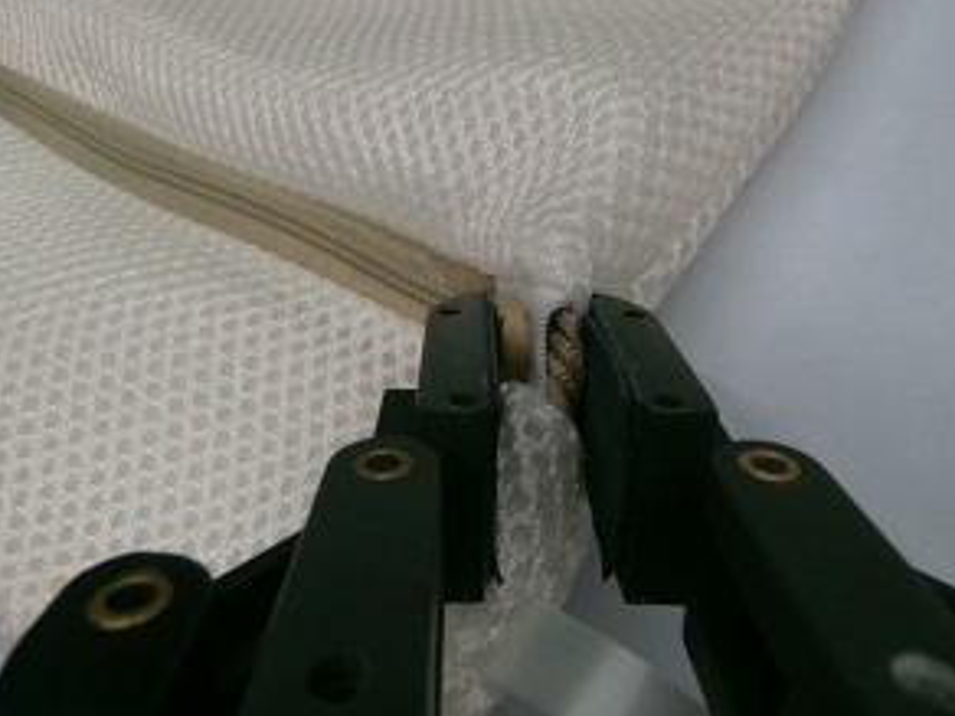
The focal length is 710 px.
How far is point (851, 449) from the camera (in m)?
0.114
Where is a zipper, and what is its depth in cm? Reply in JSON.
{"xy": [318, 237], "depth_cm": 12.9}
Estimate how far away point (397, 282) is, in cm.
11.7
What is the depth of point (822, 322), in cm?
12.6
